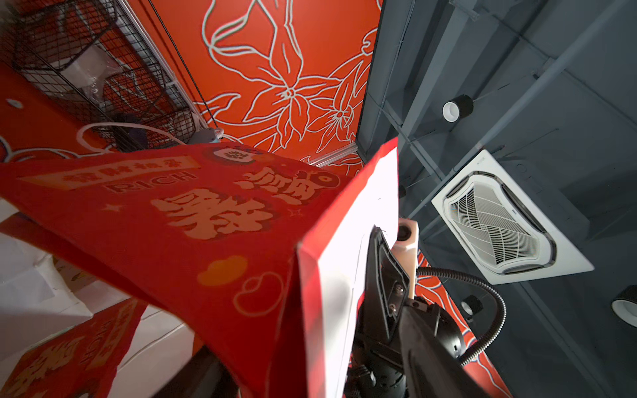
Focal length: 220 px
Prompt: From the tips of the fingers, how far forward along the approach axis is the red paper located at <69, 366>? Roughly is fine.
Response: Approximately 9 cm

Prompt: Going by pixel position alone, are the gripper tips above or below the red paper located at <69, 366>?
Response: Above

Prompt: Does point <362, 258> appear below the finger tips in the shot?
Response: No

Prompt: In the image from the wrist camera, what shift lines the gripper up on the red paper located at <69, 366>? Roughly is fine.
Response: Left: 31 cm and down: 22 cm

